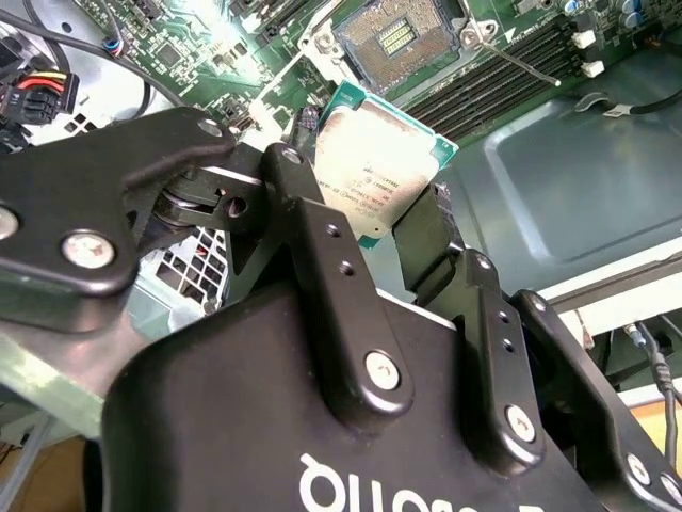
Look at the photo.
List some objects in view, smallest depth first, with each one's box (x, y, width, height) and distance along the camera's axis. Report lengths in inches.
black cable: [630, 90, 52, 25]; 8.5 in
black cable: [0, 9, 184, 98]; 9.1 in
black cable: [96, 0, 29, 44]; 9.4 in
black cable: [22, 0, 48, 73]; 9.6 in
metal CPU socket: [335, 0, 120, 94]; 9.8 in
black RAM slot: [410, 32, 156, 84]; 10.2 in
green motherboard: [109, 0, 573, 146]; 10.2 in
black RAM slot: [411, 45, 154, 72]; 10.3 in
black RAM slot: [418, 48, 148, 76]; 10.3 in
black RAM slot: [420, 60, 152, 66]; 10.7 in
black RAM slot: [433, 64, 137, 69]; 11.0 in
black cable: [130, 81, 21, 38]; 11.2 in
black RAM slot: [443, 83, 107, 58]; 11.3 in

